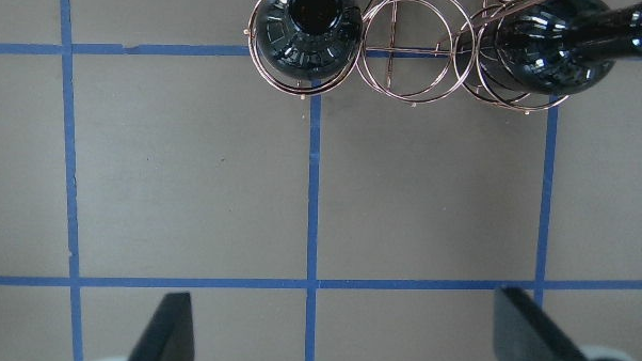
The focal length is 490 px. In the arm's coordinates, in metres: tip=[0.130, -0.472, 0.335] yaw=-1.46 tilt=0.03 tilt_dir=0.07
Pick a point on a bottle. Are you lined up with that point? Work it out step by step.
Bottle: pixel (308, 20)
Spot straight below the gripper: (315, 154)
Offset right in the picture: about -0.008 m
Offset up in the picture: about 0.099 m
Picture right, in the arm's axes = (cos(yaw), sin(yaw)) = (cos(-1.46), sin(-1.46)) = (0.111, -0.994)
Picture up, in the arm's axes = (-sin(yaw), cos(yaw)) = (0.994, 0.111)
Move = offset right * picture right + offset up * picture up = -0.008 * (0.111, -0.994) + 0.099 * (0.994, 0.111) = (0.098, 0.019) m
Target = tip + move = (0.130, -0.472) + (0.098, 0.019) = (0.228, -0.453) m
Distance to move = sqrt(0.098^2 + 0.019^2) = 0.100 m
Lined up (within 0.02 m)? 0.100 >= 0.02, so no
